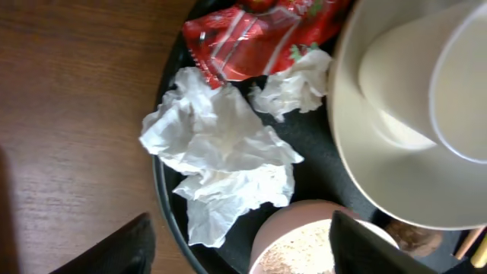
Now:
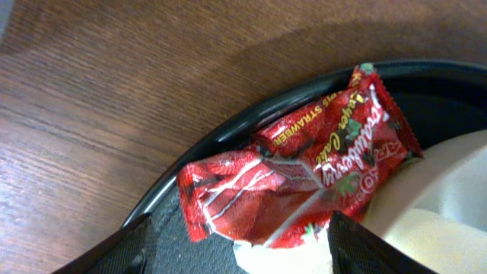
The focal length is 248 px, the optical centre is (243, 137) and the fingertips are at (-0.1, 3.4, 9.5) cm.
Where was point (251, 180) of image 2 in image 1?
[242, 31]
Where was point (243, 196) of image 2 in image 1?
[239, 44]
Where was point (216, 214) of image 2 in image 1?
[223, 62]
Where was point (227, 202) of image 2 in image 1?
[229, 52]
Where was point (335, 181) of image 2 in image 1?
[308, 9]
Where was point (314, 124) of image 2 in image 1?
out of view
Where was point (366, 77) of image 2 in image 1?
out of view
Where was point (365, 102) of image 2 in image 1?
out of view
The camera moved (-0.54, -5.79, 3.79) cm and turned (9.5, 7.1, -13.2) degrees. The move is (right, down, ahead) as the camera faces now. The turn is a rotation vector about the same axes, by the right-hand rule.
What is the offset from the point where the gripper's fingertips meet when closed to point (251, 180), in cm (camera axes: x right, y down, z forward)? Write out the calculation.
Match in image 1: (242, 31)
Lens distortion: small
Corrected for the turn = (242, 31) rotated by (-9.5, -7.1, 13.2) degrees = (231, 75)
Shift in y = 75 - 180 = -105 px
Pixels from centre = 75 - 137 = -62 px
Depth = (focal length * move down - pixels from centre * move ahead) / shift = (248 * (-5.79) - (-62) * 3.79) / (-105) = (-1435.92 - (-234.98)) / (-105) = -1200.94 / (-105) = 11.4 cm
Right of the camera = (x - centre x) * depth / focal length = (251 - 243) * 11.4 / 248 = 0.4 cm
Down from the camera = (y - centre y) * depth / focal length = (180 - 137) * 11.4 / 248 = 2.0 cm
Offset = (right, down, depth) - fingertips = (0.4, 2.0, 11.4) - (-0.1, 3.4, 9.5) = (0.5, -1.4, 1.9) cm
Is that point where the fingertips would close? no
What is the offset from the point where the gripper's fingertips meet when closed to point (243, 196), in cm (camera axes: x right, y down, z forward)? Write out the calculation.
Match in image 1: (239, 44)
Lens distortion: small
Corrected for the turn = (239, 44) rotated by (-9.5, -7.1, 13.2) degrees = (225, 86)
Shift in y = 86 - 196 = -110 px
Pixels from centre = 86 - 137 = -51 px
Depth = (focal length * move down - pixels from centre * move ahead) / shift = (248 * (-5.79) - (-51) * 3.79) / (-110) = (-1435.92 - (-193.29)) / (-110) = -1242.63 / (-110) = 11.3 cm
Right of the camera = (x - centre x) * depth / focal length = (243 - 243) * 11.3 / 248 = 0.0 cm
Down from the camera = (y - centre y) * depth / focal length = (196 - 137) * 11.3 / 248 = 2.7 cm
Offset = (right, down, depth) - fingertips = (0.0, 2.7, 11.3) - (-0.1, 3.4, 9.5) = (0.1, -0.7, 1.8) cm
Is that point where the fingertips would close? no
